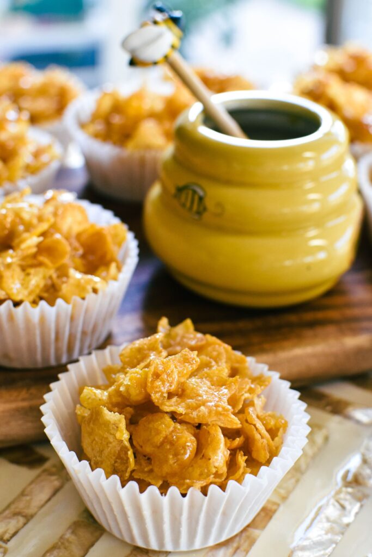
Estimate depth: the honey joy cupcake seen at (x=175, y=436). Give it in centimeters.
32.3cm

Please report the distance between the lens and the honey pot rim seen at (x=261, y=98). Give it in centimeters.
42.6cm

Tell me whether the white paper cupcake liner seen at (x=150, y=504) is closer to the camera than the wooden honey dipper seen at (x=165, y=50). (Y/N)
Y

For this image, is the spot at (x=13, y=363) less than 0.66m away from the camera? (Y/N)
Y

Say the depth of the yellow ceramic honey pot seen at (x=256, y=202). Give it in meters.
0.391m

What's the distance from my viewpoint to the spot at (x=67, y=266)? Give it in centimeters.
38.2cm

